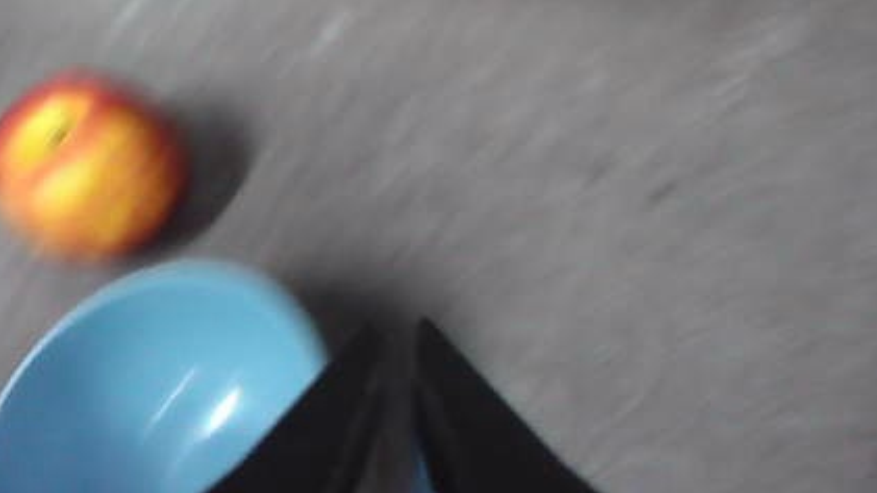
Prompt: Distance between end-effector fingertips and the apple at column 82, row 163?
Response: 0.252 m

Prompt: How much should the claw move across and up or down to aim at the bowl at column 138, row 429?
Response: left by 0.089 m; down by 0.145 m

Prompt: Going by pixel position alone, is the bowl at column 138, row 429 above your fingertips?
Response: no

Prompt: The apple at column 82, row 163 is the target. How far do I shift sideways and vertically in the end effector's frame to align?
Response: left by 0.115 m; down by 0.066 m

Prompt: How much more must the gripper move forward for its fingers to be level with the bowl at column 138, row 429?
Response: 0.164 m

